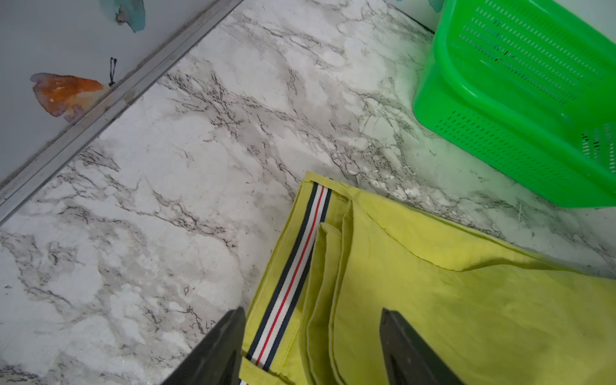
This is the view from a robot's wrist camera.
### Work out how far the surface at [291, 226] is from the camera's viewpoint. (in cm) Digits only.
18.9

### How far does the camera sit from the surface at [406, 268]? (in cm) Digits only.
22.5

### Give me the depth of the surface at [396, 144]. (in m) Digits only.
0.314

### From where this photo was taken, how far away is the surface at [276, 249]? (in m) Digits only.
0.183

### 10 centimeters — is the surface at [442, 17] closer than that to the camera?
No.

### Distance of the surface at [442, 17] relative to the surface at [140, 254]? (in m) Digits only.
0.422

